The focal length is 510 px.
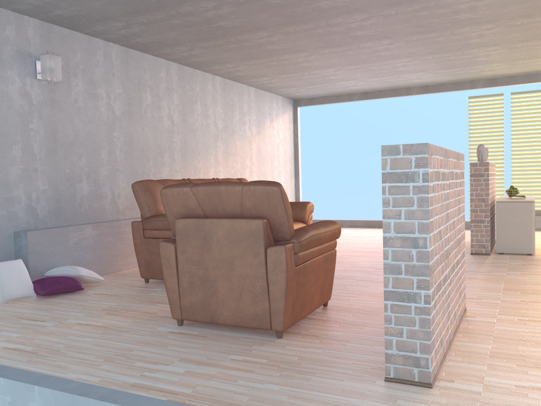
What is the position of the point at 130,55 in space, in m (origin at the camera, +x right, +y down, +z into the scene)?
(-1.60, -1.69, 5.79)

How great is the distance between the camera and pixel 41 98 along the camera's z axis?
4.71 meters

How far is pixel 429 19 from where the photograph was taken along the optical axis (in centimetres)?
505

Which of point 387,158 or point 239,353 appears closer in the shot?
point 387,158

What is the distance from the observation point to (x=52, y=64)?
4.61 m

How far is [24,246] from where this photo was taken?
173 inches

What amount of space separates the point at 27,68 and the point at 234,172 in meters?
3.72

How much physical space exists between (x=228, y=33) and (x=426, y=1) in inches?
78.4

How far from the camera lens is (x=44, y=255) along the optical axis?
178 inches

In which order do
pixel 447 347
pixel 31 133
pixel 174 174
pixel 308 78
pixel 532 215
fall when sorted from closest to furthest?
pixel 447 347
pixel 31 133
pixel 532 215
pixel 174 174
pixel 308 78

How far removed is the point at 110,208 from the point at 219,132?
8.07 feet

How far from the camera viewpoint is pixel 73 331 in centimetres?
320

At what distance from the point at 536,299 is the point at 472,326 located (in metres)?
0.93

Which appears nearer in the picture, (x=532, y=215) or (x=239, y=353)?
(x=239, y=353)

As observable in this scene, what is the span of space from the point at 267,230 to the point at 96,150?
3106mm

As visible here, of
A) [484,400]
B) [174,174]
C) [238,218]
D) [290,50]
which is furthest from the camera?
[174,174]

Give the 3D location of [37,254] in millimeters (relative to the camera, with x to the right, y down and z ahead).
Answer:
(-2063, 456, 4454)

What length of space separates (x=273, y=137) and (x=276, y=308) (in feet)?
21.2

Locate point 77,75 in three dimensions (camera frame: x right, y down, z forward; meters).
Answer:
(-1.94, -1.29, 5.09)

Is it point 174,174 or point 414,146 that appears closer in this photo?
point 414,146

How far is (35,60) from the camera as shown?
4.64 metres

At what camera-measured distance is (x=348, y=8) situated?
4651mm

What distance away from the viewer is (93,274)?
4.55m
